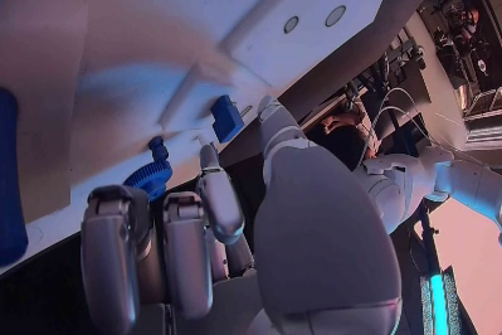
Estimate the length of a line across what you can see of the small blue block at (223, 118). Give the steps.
Real span ≈ 2.2 cm
Edge pixels: (213, 124), (238, 112)
Span in the image = √((238 − 213)² + (124 − 112)²) = 28 px
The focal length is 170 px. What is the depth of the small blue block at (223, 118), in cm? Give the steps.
Distance = focal length × real span ÷ span in the image = 170 × 2.2 ÷ 28 = 13.4 cm
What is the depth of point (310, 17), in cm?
9.7
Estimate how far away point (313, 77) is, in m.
0.26
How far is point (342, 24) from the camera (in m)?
0.13
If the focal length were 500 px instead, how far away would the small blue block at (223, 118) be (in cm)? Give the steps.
Distance = focal length × real span ÷ span in the image = 500 × 2.2 ÷ 28 = 39.3 cm
